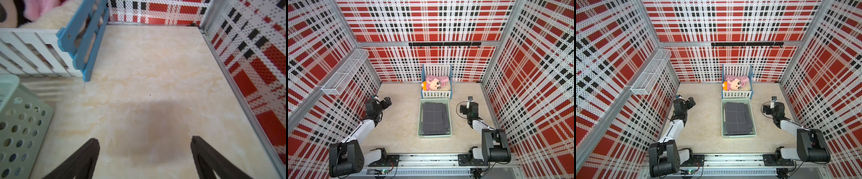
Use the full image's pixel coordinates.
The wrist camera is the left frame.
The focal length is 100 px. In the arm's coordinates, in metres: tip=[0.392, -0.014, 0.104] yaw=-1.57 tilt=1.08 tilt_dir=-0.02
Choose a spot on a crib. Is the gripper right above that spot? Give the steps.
Crib: at (86, 46)
Where the gripper would land: (140, 154)
Offset right in the image ≈ -0.120 m
Offset up in the image ≈ 0.176 m
Image right, in the arm's axes = (cos(yaw), sin(yaw)) = (cos(-1.57), sin(-1.57)) = (0.001, -1.000)
Image up, in the arm's axes = (-sin(yaw), cos(yaw)) = (1.000, 0.001)
Move = offset right * image right + offset up * image up = -0.120 * (0.001, -1.000) + 0.176 * (1.000, 0.001) = (0.176, 0.120) m
Target = tip + move = (0.392, -0.014) + (0.176, 0.120) = (0.568, 0.106) m
Length of the move = sqrt(0.176^2 + 0.120^2) = 0.213 m
Lined up (within 0.02 m)? 0.213 >= 0.02, so no
